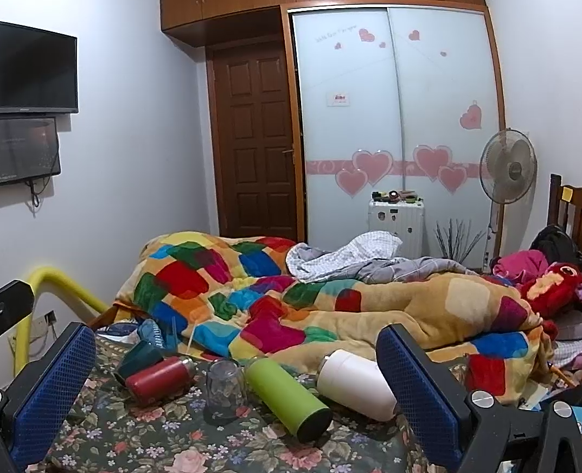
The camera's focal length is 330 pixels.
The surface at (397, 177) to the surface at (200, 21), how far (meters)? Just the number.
1.91
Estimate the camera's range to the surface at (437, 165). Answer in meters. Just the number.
2.16
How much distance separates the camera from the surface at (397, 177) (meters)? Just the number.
2.25
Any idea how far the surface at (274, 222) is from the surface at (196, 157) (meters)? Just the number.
0.95
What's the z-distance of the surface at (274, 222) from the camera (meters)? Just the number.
3.15
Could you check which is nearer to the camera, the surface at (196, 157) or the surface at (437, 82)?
surface at (437, 82)
